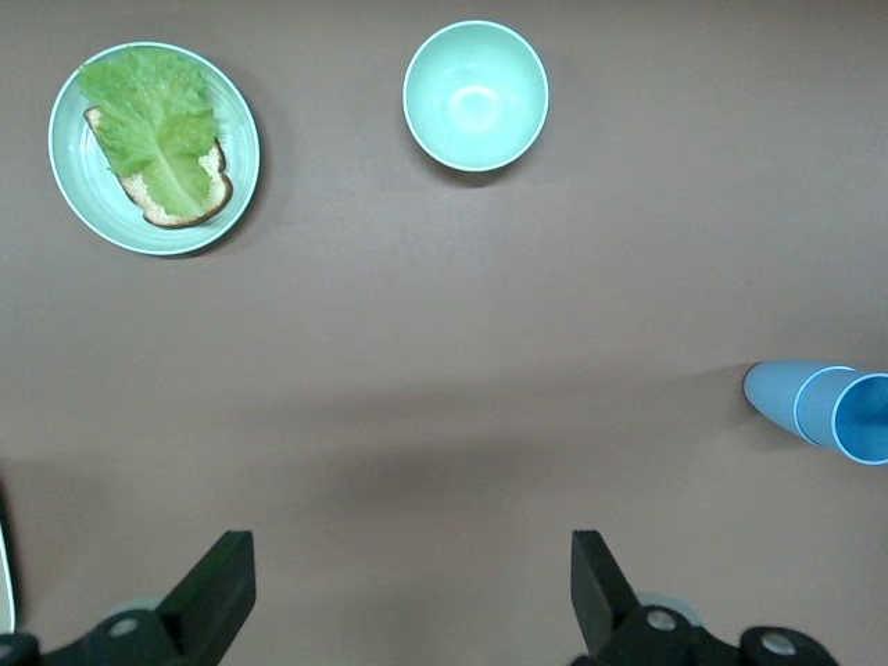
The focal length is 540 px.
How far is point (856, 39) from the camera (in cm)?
55.7
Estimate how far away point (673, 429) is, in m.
0.603
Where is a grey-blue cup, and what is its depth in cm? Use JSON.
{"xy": [834, 405], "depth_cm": 45.0}
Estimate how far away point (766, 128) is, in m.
0.565
